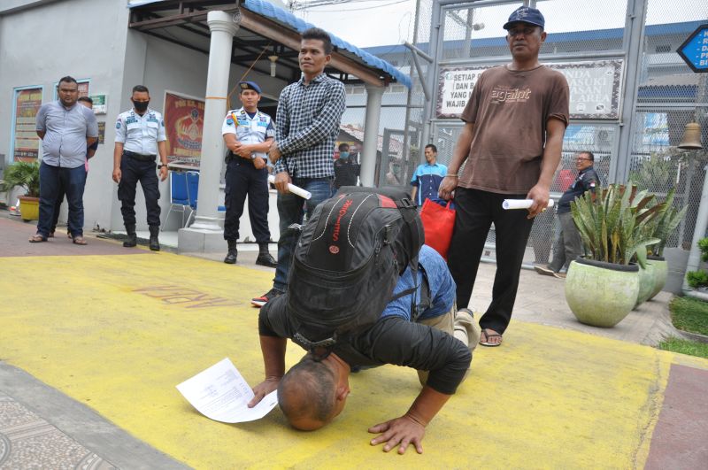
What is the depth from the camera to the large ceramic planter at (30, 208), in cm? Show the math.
Edges: (28, 196), (28, 221)
Physical size across the line of sight ≈ 37.2 cm
Size in the image = 221 - 196 = 25 px
Focal length ≈ 560 px
Distance = focal length · physical size / size in the image = 560 · 37.2 / 25 = 833.3 cm
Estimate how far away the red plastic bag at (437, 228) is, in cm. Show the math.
Edges: (449, 201), (442, 257)
Physical size across the line of sight ≈ 31.9 cm
Size in the image = √((449 - 442)² + (257 - 201)²) = 56 px
Distance = focal length · physical size / size in the image = 560 · 31.9 / 56 = 319.0 cm
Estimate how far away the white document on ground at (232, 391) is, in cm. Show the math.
Edges: (176, 386), (277, 404)
Physical size across the line of sight ≈ 37.2 cm
Size in the image = √((277 - 176)² + (404 - 386)²) = 103 px
Distance = focal length · physical size / size in the image = 560 · 37.2 / 103 = 202.3 cm
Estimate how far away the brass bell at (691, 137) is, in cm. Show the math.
Edges: (692, 121), (692, 150)
Physical size across the line of sight ≈ 34.5 cm
Size in the image = 150 - 121 = 29 px
Distance = focal length · physical size / size in the image = 560 · 34.5 / 29 = 666.2 cm
